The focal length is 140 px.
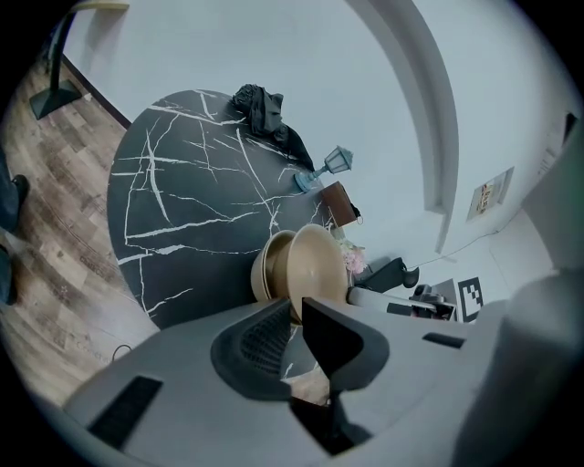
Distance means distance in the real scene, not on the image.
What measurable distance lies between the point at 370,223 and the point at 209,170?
3.695 ft

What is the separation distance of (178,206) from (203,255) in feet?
0.198

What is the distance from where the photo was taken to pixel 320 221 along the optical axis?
0.464m

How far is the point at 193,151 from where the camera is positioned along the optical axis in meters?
0.155

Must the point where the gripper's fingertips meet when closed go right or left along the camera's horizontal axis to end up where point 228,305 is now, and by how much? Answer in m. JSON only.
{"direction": "left", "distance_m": 0.078}

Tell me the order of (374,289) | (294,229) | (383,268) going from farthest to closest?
(374,289)
(383,268)
(294,229)

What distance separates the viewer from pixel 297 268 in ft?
0.520

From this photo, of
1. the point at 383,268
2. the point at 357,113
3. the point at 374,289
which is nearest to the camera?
the point at 357,113

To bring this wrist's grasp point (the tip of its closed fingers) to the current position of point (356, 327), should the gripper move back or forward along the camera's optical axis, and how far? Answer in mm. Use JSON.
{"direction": "back", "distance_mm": 53}

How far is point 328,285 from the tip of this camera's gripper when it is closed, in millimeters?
68

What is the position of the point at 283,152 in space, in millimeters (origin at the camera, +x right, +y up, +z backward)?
(-36, 267, -433)

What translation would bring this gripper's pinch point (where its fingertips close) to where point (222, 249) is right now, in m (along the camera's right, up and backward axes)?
(-0.091, 0.032, -0.039)

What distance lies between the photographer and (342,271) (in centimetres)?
16.5

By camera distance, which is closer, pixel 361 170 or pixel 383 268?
pixel 361 170

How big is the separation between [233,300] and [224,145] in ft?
0.825

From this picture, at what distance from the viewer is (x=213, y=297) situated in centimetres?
11.9

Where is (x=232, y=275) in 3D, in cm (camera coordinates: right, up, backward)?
(-7.1, -5.2, -14.6)

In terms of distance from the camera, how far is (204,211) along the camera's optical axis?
0.147 metres

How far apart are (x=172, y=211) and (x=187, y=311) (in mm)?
99

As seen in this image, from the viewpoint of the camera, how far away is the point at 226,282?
138 mm

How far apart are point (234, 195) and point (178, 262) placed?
0.124m

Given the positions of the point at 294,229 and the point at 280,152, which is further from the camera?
the point at 280,152

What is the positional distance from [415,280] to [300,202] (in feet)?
4.882

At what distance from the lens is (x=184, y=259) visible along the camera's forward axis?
11.1 cm

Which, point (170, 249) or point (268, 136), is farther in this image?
point (268, 136)

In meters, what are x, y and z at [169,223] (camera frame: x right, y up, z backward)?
(-0.122, 0.007, -0.108)

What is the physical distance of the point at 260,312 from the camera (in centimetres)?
7.7
